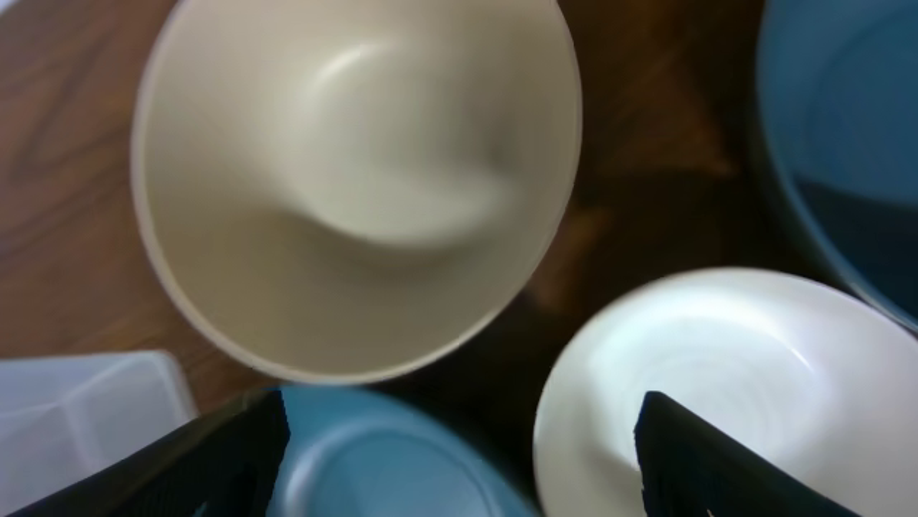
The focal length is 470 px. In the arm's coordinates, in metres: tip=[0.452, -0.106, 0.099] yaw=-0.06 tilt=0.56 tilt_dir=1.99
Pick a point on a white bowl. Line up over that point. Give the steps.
White bowl: at (355, 148)
Spot straight below the gripper: (523, 354)
Gap right in the image ≈ -0.078 m
Gap up in the image ≈ 0.092 m
Image right, in the arm's axes = (cos(yaw), sin(yaw)) = (cos(-0.06), sin(-0.06)) = (0.998, -0.060)
Image up, in the arm's axes = (-sin(yaw), cos(yaw)) = (0.060, 0.998)
Move = gap right × image right + gap up × image up = -0.078 × (0.998, -0.060) + 0.092 × (0.060, 0.998) = (-0.072, 0.096) m
Target = tip + move = (0.452, -0.106) + (-0.072, 0.096) = (0.380, -0.010) m
Length of the move = √((-0.072)² + 0.096²) = 0.120 m
Lined up before the move (within 0.02 m)? 0.120 ≥ 0.02, so no
